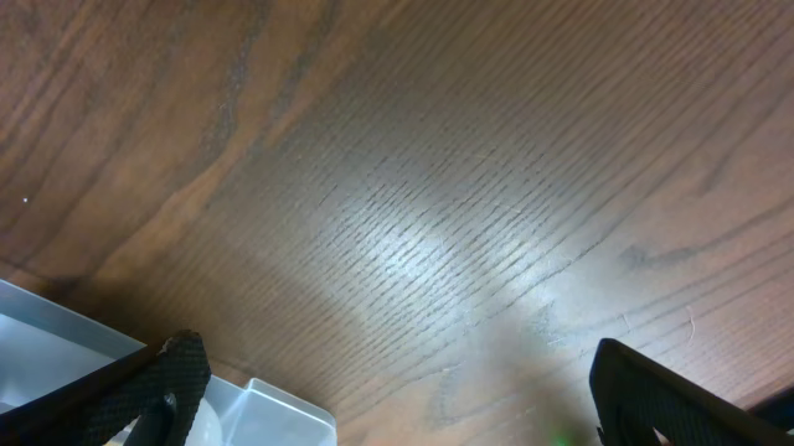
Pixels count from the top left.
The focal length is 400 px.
### Left/right offset of the container at (x=56, y=337) with respect to the end effector (millimetres)?
About 193 mm left.

### Report the distance the container at (x=56, y=337) lies ahead of the fingertips along the gripper's heading. (Unit: millimetres)
That'd be 106 mm.

